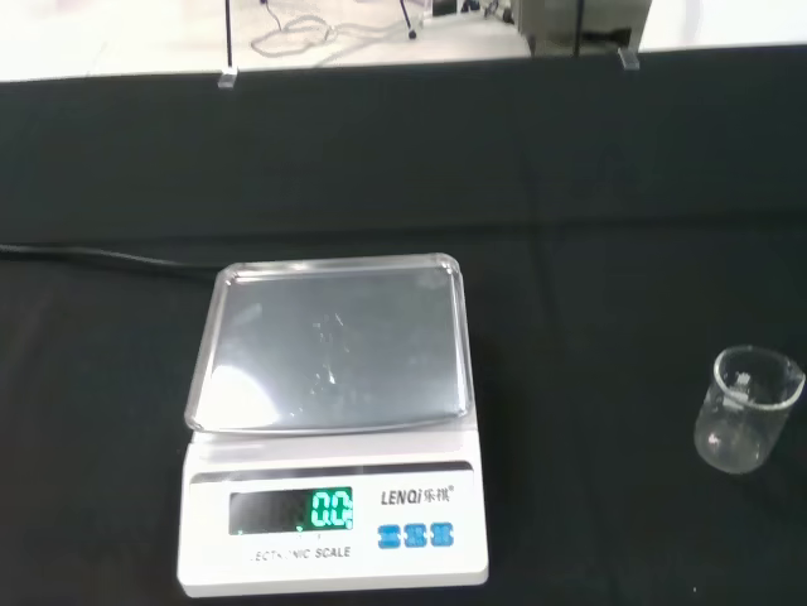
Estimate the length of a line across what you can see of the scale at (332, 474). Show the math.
Actual size ≈ 18.0 cm
Opposite edges: (194, 431), (475, 418)
Size in pixels = √((475 - 194)² + (431 - 418)²) = 281 px
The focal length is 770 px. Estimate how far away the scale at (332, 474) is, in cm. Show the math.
Depth = focal length × actual size / size in pixels = 770 × 18.0 / 281 = 49.3 cm
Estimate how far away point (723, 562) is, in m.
0.486
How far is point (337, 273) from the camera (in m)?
0.585
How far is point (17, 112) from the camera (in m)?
0.909
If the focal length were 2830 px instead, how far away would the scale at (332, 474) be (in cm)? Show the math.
Depth = focal length × actual size / size in pixels = 2830 × 18.0 / 281 = 181.3 cm
